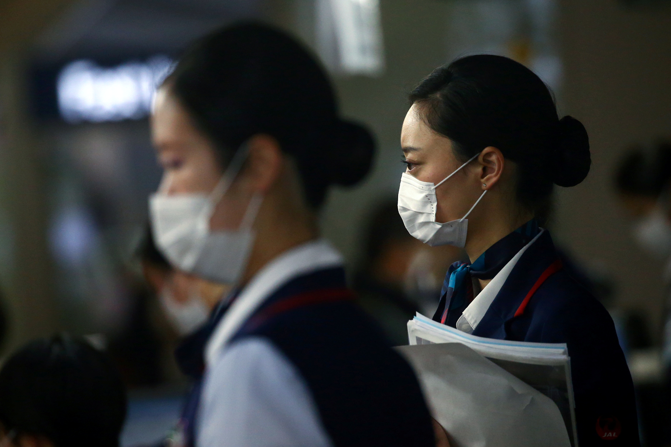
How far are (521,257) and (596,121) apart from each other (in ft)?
7.59

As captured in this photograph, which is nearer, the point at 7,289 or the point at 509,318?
the point at 509,318

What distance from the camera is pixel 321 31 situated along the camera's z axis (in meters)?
11.5

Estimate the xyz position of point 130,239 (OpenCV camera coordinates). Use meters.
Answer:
(-1.90, 0.15, 13.27)

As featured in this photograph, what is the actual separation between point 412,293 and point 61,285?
214 inches

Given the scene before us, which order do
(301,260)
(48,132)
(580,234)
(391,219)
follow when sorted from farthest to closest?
(48,132)
(580,234)
(391,219)
(301,260)

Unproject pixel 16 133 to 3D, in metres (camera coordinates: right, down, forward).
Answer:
(-2.57, -0.73, 11.55)

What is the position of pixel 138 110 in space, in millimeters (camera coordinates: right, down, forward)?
(-1724, -989, 12562)

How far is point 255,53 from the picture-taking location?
174cm

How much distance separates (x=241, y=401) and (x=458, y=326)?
0.69 meters

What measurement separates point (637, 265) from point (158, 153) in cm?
809

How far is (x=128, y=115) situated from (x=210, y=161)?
11.0 m

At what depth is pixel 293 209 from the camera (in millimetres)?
1781

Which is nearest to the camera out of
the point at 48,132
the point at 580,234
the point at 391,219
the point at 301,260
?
the point at 301,260

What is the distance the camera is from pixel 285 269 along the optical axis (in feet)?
5.47

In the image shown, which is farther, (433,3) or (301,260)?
(433,3)

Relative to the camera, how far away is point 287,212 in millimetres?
1772

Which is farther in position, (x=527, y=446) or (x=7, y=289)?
(x=7, y=289)

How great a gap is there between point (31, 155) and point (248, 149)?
33.9 feet

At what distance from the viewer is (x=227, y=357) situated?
144cm

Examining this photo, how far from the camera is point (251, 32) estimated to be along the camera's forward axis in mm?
1770

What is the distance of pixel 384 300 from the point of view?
220 inches

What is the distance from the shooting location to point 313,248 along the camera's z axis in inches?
68.1
